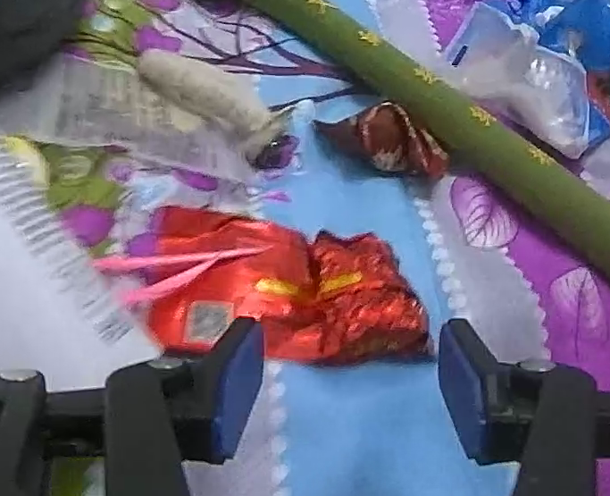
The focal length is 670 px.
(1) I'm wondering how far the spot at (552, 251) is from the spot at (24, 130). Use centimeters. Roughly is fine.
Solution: That's roughly 25 cm.
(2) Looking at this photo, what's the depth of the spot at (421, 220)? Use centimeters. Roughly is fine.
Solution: Approximately 31 cm.
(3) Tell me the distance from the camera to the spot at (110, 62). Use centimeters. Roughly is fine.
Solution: About 32 cm from the camera.
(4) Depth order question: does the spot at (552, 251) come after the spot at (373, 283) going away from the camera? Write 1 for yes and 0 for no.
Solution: 1
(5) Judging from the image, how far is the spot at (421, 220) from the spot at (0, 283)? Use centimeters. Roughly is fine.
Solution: It's about 20 cm.
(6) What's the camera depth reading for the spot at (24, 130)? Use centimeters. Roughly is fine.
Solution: Its depth is about 26 cm.
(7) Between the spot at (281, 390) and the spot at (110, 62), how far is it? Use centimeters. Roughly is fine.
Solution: roughly 19 cm
